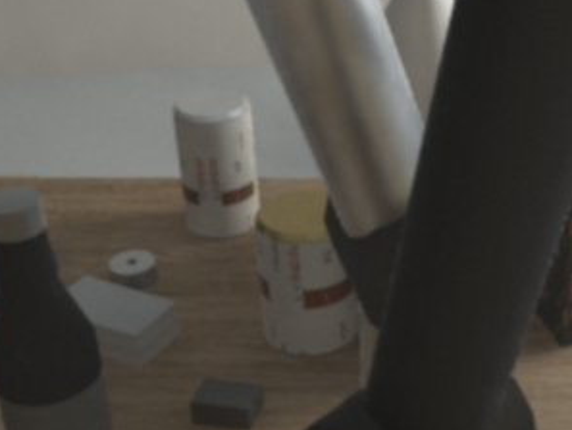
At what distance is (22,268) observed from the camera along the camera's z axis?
0.629m

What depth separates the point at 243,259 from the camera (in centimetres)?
99.4

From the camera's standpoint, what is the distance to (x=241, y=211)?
3.324ft

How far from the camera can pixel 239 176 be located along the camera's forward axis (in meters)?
0.997
